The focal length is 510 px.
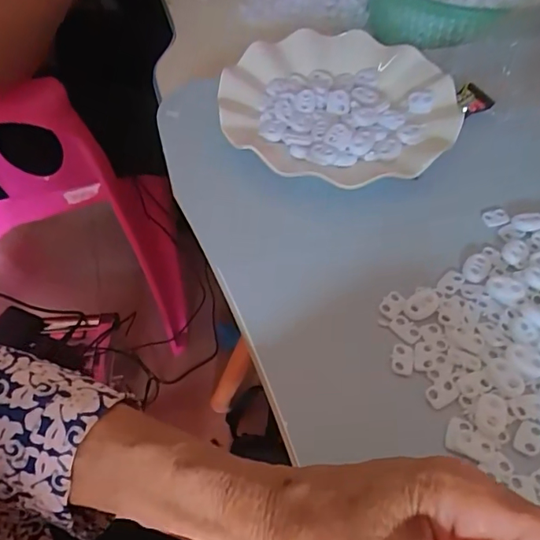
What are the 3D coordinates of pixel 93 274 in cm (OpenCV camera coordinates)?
(-47.3, 1.2, 136.0)

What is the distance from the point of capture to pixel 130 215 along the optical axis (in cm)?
85.6

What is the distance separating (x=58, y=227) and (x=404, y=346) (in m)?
1.183

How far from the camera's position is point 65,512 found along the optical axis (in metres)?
0.251

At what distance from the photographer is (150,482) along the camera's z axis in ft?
0.741

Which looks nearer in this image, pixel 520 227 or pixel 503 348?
pixel 503 348

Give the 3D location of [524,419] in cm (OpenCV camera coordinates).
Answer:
(13.2, 7.7, 26.3)

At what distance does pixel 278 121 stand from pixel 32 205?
588mm

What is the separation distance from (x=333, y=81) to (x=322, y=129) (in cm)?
7.0

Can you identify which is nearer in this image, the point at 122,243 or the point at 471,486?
the point at 471,486

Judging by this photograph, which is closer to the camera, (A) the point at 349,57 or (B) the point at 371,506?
(B) the point at 371,506

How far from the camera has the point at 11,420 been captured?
252mm

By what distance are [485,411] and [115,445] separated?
0.185 m

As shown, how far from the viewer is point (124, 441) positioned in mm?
236

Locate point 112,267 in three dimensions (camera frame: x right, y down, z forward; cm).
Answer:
(-40.9, -0.7, 132.5)

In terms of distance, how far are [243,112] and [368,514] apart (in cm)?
30.2

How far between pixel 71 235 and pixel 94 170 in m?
0.581

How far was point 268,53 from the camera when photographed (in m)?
0.431

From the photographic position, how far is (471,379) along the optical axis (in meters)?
0.276

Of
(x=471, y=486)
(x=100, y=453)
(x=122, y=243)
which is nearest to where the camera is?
(x=471, y=486)

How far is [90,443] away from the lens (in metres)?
0.242

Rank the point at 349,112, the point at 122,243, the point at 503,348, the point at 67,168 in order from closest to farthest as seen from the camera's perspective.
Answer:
1. the point at 503,348
2. the point at 349,112
3. the point at 67,168
4. the point at 122,243

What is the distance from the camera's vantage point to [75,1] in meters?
0.782
